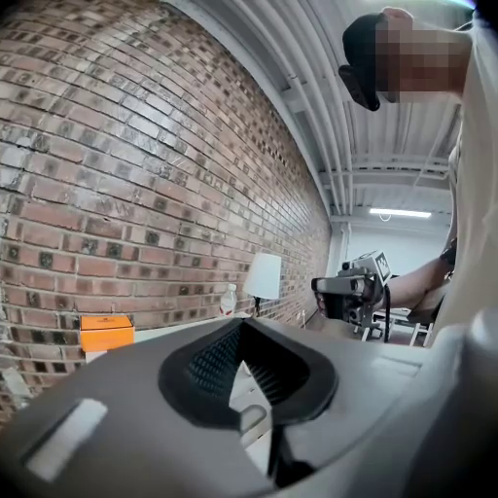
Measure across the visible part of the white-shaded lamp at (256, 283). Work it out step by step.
Physical span ≈ 14.8 cm
Edge pixels: (244, 283), (278, 285)
Span in pixels = √((278 − 244)² + (285 − 283)²) = 34 px
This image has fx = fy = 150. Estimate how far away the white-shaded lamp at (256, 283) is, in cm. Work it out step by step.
Depth = focal length × physical span ÷ span in pixels = 150 × 14.8 ÷ 34 = 65.3 cm
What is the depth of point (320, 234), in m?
2.879
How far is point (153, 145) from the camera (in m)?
0.427
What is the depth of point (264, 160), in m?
0.969
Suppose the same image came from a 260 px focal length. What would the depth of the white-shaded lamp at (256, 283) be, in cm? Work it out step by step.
Depth = focal length × physical span ÷ span in pixels = 260 × 14.8 ÷ 34 = 113.2 cm
